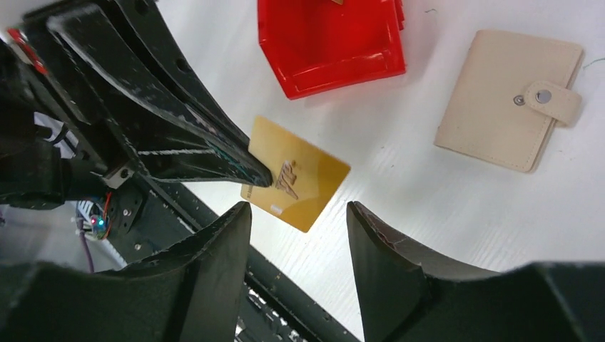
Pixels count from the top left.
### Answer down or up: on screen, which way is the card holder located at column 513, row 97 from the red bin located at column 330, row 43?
down

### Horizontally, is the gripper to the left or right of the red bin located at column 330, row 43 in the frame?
left

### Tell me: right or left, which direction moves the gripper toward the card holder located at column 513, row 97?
right

